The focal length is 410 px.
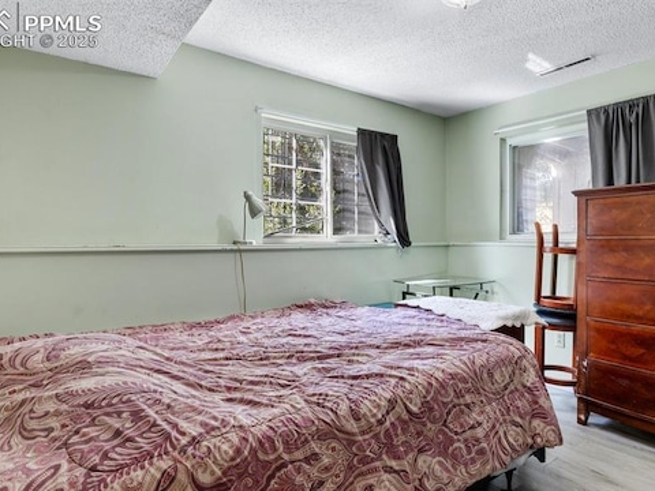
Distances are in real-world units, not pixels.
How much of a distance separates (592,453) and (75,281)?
292 cm

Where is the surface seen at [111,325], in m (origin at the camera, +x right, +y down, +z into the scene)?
(-1.20, 0.45, 2.41)

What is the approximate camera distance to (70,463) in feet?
2.96

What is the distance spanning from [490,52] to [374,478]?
2.64 m

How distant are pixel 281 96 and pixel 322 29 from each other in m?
0.74

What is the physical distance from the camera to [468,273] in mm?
3860

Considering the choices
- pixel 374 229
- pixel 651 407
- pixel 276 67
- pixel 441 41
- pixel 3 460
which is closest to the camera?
pixel 3 460

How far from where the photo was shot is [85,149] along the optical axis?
7.81 ft

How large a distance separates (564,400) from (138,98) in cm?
344

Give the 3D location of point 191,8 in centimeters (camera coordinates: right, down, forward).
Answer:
(-59, -104, 184)

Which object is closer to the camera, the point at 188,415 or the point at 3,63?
the point at 188,415

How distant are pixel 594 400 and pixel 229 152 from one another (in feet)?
9.17

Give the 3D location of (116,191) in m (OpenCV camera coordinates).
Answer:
(-1.20, -0.31, 2.47)

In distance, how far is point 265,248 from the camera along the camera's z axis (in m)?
2.91

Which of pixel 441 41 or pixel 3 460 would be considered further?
pixel 441 41

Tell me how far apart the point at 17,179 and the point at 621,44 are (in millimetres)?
3604

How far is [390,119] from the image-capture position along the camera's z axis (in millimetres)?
3693

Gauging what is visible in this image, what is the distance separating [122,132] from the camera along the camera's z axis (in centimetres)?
248

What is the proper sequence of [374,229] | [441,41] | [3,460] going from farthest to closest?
[374,229] > [441,41] > [3,460]

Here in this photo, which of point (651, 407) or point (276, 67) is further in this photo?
point (276, 67)

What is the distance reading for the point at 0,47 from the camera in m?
2.20

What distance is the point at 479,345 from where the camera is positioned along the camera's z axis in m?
1.73

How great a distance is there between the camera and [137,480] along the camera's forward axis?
858 millimetres
